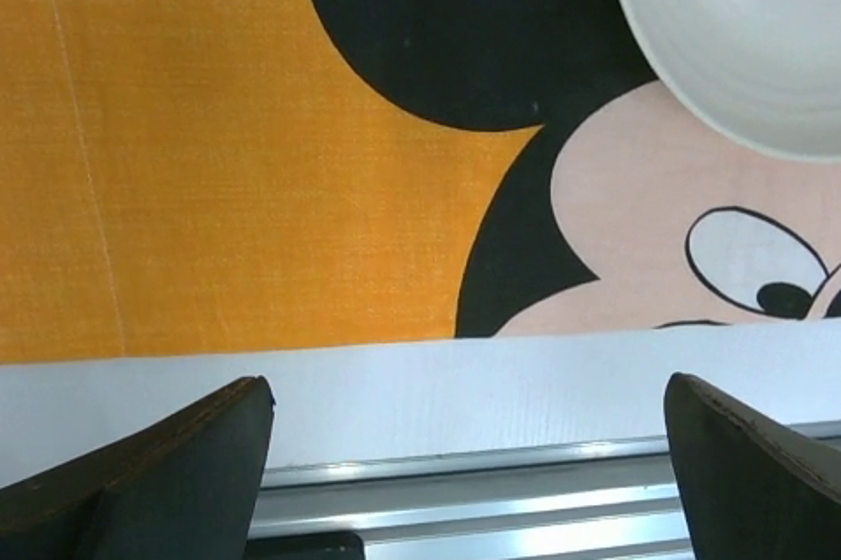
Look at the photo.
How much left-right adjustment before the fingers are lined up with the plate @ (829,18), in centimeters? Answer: right: 13 cm
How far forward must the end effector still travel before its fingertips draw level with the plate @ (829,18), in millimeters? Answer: 155 mm
